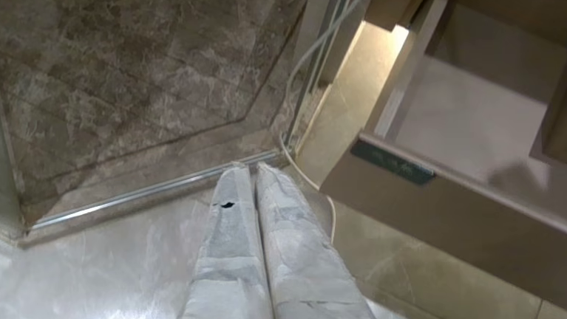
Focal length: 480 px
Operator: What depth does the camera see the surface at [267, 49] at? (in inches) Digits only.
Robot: 43.5
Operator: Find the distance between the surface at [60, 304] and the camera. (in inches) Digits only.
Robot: 33.8
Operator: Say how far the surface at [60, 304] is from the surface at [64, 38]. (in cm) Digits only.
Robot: 58.1
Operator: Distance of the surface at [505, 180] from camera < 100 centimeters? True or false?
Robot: true
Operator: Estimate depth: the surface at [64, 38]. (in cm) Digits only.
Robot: 103.7
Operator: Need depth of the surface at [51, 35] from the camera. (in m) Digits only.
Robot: 1.034
